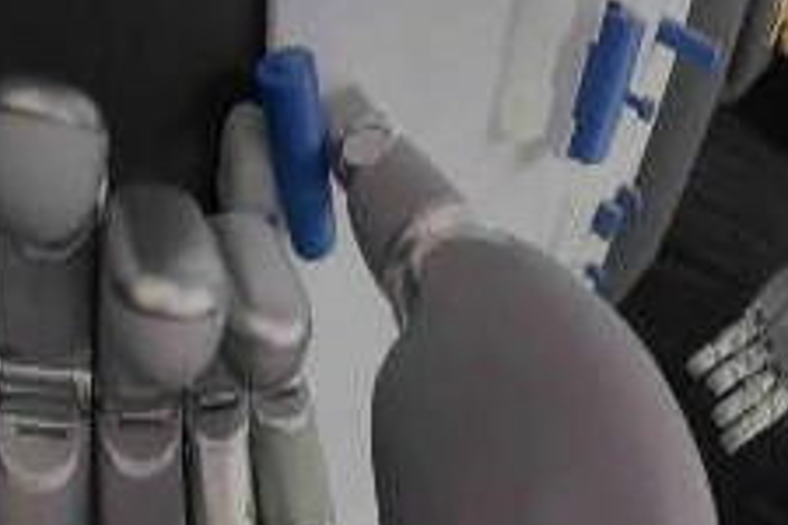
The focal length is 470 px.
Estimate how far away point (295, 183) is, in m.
0.127
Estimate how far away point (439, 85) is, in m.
0.162
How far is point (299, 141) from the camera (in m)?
0.119
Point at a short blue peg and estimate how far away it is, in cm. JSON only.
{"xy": [299, 148], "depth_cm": 12.0}
